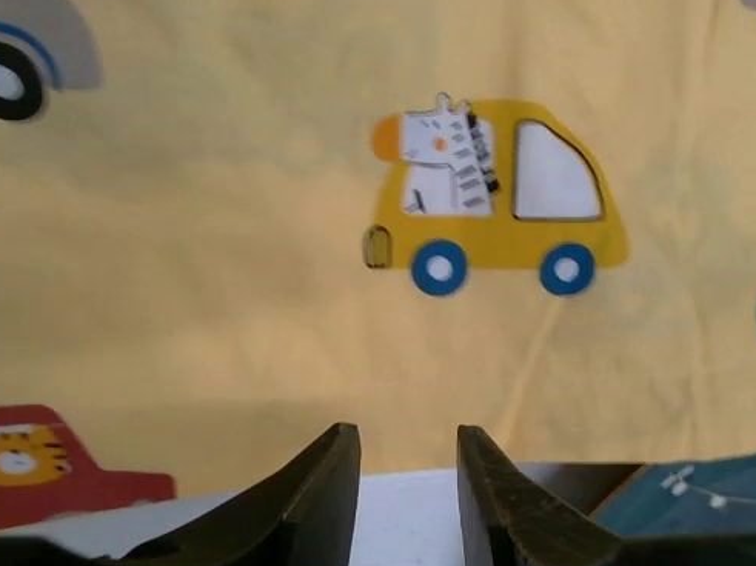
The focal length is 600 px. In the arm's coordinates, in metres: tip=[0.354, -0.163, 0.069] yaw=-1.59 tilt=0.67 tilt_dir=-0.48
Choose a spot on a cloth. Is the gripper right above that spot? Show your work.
Cloth: at (174, 176)
Where the gripper would land: (354, 373)
Error right in the picture ≈ -0.048 m
Error up in the picture ≈ 0.063 m
Picture right, in the arm's axes = (cos(yaw), sin(yaw)) = (cos(-1.59), sin(-1.59)) = (-0.019, -1.000)
Picture up, in the arm's axes = (-sin(yaw), cos(yaw)) = (1.000, -0.019)
Move = error right * picture right + error up * picture up = -0.048 * (-0.019, -1.000) + 0.063 * (1.000, -0.019) = (0.064, 0.047) m
Target = tip + move = (0.354, -0.163) + (0.064, 0.047) = (0.418, -0.116) m
Distance to move = sqrt(0.064^2 + 0.047^2) = 0.079 m
Lined up (within 0.02 m)? 0.079 >= 0.02, so no
